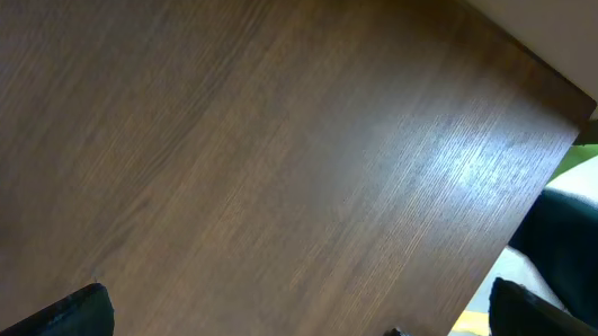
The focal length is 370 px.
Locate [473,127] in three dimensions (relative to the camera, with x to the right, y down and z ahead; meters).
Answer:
(0.206, -0.047, 0.438)

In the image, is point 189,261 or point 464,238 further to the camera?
point 464,238

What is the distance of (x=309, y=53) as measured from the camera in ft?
1.352

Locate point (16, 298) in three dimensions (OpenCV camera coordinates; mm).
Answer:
(-313, 144, 389)

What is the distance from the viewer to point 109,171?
39.2cm

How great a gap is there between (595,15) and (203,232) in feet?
1.461

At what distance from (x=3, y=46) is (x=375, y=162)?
0.425 m

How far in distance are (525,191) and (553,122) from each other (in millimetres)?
90

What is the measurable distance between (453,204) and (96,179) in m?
0.410

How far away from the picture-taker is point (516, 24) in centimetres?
41.6

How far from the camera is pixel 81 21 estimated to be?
38.4 cm

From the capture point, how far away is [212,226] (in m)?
0.408

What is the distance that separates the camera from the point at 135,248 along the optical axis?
400 millimetres

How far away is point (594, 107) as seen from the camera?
454mm

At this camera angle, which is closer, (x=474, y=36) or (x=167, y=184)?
(x=167, y=184)

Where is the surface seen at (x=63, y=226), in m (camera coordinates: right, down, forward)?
(-0.259, 0.064, 0.390)

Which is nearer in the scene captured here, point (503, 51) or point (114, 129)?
point (114, 129)

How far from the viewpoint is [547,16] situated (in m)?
0.382

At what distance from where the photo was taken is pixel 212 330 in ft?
1.358

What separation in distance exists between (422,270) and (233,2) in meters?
0.377

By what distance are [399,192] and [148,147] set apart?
0.951 feet
